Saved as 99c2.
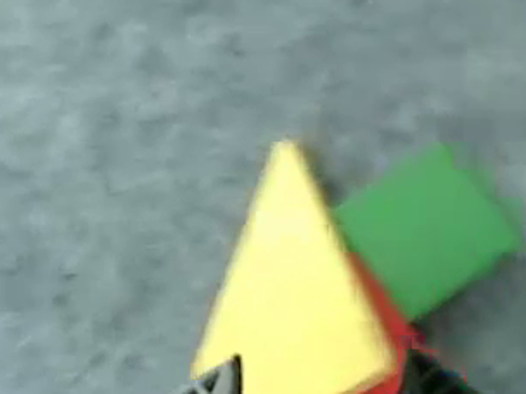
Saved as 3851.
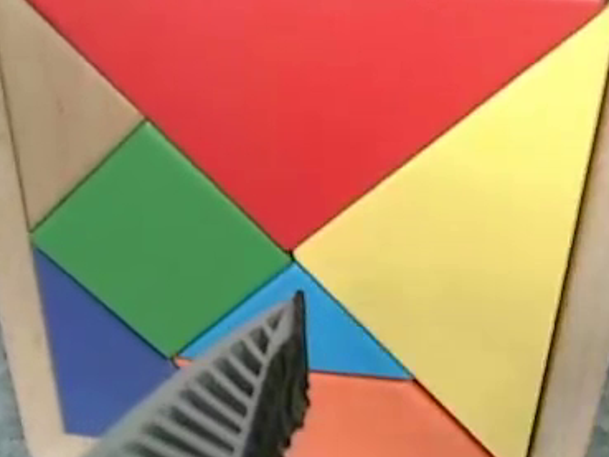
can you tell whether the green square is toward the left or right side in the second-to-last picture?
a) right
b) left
a)
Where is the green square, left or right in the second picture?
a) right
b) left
b)
